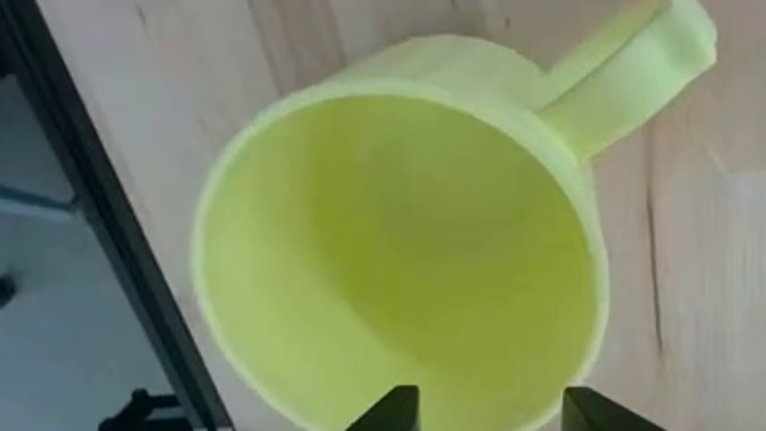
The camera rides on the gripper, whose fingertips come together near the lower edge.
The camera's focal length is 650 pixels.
Q: Find the distance between the yellow handled mug near (399, 264) and the camera. A rough figure will do. Spell it out.
A: twenty-one centimetres
Q: Before grasping the yellow handled mug near (399, 264), should you move the gripper right?
A: no
